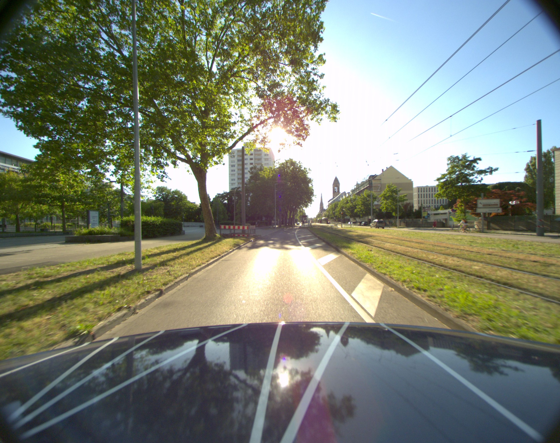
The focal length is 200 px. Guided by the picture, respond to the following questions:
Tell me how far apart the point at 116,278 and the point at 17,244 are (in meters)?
13.5

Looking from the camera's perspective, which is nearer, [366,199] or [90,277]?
[90,277]

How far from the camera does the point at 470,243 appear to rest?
38.8ft

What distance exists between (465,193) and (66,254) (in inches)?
1486

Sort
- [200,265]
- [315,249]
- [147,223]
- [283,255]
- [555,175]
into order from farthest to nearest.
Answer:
[555,175] > [147,223] > [315,249] > [283,255] > [200,265]

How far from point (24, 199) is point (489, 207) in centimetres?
4631

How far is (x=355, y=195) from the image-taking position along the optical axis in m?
79.3

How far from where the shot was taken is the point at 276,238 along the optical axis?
17.5 metres

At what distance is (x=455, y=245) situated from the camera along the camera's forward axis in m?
11.4

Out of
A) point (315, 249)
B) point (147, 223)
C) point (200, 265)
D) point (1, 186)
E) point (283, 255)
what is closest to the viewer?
point (200, 265)

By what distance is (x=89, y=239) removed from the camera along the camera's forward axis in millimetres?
12365

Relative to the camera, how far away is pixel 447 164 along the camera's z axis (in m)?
27.5

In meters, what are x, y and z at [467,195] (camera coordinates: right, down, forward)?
(23.95, -3.56, 25.24)

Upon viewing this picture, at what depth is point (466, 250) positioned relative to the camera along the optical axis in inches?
356

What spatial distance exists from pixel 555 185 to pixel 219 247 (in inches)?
3860

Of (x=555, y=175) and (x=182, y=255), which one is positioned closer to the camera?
(x=182, y=255)

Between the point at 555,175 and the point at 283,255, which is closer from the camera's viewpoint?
the point at 283,255

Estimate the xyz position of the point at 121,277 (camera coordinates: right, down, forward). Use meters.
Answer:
(-4.31, 1.45, 5.32)

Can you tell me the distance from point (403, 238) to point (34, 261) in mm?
20554

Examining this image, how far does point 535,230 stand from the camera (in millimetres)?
18203

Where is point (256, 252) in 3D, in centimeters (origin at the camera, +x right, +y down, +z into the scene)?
(-128, 154, 1044)

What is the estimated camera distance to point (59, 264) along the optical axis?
22.5 feet

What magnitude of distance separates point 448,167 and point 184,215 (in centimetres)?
7291
